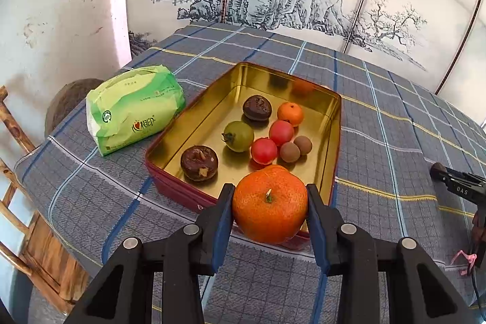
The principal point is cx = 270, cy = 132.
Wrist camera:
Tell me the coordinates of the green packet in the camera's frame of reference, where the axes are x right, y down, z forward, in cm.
(-16.0, -3.6, 20.9)
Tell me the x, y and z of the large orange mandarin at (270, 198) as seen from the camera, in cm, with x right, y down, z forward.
(0.0, 2.9, 9.4)
